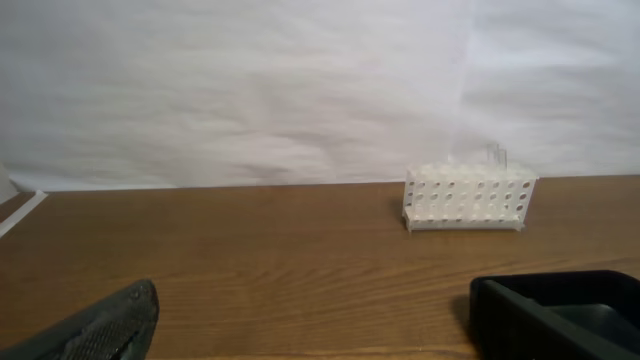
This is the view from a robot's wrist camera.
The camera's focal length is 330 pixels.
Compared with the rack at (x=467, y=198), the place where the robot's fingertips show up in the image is lower.
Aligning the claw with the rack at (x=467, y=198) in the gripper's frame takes 0.208 meters right and 0.165 meters down.
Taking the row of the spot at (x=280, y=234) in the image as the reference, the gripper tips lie below it.
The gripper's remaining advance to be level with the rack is 0.362 meters.
